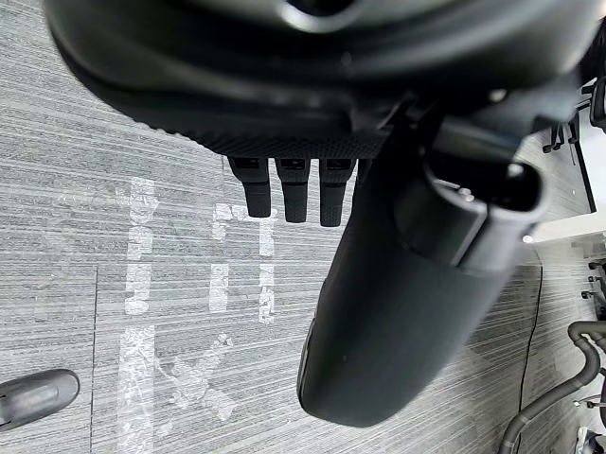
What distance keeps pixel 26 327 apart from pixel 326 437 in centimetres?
65.6

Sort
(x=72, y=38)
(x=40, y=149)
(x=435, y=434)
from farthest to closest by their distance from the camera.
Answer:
1. (x=435, y=434)
2. (x=40, y=149)
3. (x=72, y=38)

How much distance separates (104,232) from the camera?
0.494m

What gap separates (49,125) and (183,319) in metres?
0.406

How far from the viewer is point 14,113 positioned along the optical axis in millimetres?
438

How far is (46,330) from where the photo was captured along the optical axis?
42.9cm

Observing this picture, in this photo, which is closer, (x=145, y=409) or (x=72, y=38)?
(x=72, y=38)

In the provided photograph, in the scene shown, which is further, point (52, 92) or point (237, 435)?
point (237, 435)

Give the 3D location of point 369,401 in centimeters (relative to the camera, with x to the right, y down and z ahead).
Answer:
(1.3, 3.9, 6.9)

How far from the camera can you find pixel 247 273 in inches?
25.82

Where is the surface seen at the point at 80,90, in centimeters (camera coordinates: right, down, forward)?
(-42.3, -27.0, 50.0)

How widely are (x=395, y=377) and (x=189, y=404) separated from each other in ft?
2.062

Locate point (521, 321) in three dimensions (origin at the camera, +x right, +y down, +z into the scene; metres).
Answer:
(1.030, 0.405, 1.431)

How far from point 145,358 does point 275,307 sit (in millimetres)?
277

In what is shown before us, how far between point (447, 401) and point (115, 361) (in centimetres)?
102.9

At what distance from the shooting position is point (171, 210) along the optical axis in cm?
56.5

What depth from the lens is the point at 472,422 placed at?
1.071 m

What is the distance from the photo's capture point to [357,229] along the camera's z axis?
54mm

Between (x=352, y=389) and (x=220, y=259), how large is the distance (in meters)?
0.595

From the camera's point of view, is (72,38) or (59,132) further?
(59,132)

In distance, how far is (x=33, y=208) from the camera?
439 millimetres

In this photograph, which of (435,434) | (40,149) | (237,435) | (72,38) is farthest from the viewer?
(435,434)

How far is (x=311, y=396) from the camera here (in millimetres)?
75
